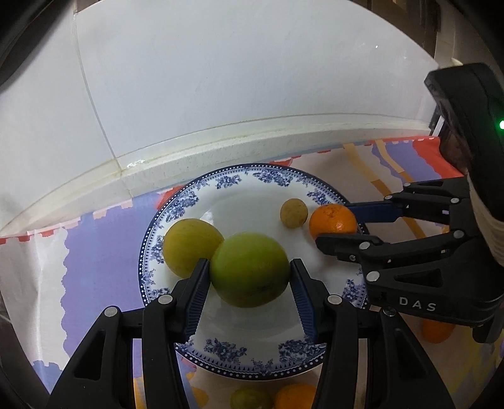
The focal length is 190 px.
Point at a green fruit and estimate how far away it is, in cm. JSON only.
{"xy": [249, 267], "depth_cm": 9.8}
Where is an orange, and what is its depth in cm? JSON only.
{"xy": [333, 217], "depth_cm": 14.2}
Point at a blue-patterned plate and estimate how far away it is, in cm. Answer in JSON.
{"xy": [261, 343], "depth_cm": 11.8}
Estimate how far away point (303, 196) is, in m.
0.206
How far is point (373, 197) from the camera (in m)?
0.214
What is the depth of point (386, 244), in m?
0.091
